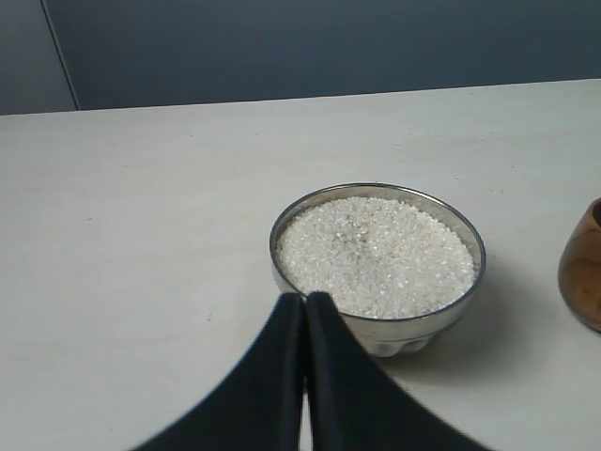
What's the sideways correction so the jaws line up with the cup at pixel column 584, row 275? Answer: For the cup at pixel column 584, row 275: 0.178 m right.
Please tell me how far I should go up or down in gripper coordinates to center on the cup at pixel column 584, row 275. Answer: Shift 0.073 m down.
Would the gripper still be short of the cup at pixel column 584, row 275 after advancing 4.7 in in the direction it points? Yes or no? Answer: Yes
